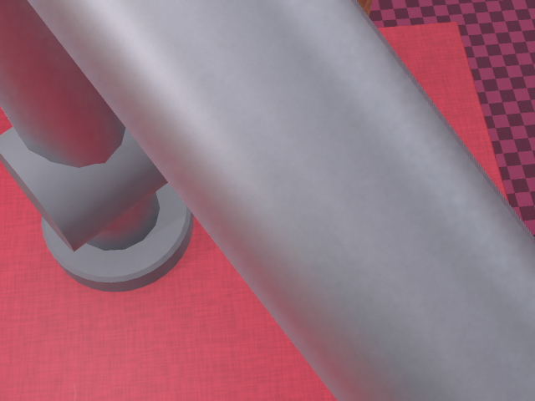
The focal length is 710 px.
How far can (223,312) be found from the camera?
67.4 cm

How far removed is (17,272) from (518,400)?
1.922 ft

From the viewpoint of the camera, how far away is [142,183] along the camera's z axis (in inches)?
22.26

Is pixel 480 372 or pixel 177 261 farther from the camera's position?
pixel 177 261

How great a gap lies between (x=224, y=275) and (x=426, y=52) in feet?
1.152

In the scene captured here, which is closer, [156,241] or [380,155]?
[380,155]

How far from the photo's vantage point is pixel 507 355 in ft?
0.637

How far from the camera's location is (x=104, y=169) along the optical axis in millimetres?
539

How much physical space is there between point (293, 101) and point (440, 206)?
5.0 cm

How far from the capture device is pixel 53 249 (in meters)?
0.663

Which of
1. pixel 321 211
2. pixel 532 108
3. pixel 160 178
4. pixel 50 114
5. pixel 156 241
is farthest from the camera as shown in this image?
pixel 532 108

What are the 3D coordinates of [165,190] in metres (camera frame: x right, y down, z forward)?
(-0.100, -0.010, 0.692)

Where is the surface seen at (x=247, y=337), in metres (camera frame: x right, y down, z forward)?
(-0.019, 0.128, 0.663)

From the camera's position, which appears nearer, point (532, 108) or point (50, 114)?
point (50, 114)

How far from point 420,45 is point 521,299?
2.161 feet

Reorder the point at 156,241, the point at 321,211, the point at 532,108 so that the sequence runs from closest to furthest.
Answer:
the point at 321,211 < the point at 156,241 < the point at 532,108

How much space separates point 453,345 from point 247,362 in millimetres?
477

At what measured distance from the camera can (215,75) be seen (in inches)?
7.51

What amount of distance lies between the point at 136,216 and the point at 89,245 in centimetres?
7.1

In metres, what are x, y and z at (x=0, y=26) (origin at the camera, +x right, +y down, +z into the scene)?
(-0.155, -0.101, 0.411)

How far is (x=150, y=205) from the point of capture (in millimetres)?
643

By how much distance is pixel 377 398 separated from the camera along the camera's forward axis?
0.671 ft

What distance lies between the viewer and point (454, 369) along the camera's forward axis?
0.638ft
